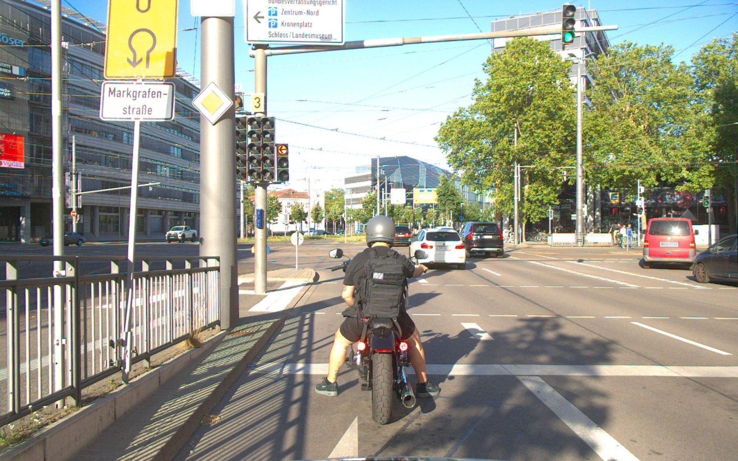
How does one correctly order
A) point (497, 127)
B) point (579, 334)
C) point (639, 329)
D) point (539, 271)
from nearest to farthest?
1. point (579, 334)
2. point (639, 329)
3. point (539, 271)
4. point (497, 127)

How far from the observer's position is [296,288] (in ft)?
49.6

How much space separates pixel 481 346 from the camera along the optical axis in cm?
830

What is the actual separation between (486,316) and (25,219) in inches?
2736

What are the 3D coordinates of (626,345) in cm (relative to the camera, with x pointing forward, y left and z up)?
(838, -340, -153)

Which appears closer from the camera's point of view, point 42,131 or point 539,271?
point 539,271

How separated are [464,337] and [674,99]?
197 feet

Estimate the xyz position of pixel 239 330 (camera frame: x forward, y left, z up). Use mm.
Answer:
(8525, 1862, -1353)

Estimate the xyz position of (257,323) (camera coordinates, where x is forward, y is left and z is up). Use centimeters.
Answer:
(900, 170, -133)

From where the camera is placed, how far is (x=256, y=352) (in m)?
7.37

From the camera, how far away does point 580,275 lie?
20.6 metres

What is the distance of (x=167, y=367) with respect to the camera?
552 centimetres

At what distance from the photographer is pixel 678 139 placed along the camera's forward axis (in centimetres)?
6005

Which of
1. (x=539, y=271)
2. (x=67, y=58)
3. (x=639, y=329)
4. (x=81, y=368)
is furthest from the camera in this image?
(x=539, y=271)

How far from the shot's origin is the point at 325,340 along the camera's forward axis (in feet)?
27.8

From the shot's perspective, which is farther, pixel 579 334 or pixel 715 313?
pixel 715 313

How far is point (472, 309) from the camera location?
11.8m

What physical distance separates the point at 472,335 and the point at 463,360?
5.81 ft

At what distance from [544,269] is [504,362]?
16853 mm

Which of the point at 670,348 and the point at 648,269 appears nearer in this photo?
the point at 670,348

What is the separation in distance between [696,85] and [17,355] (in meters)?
74.9

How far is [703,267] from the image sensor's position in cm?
1906

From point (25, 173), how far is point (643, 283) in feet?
222
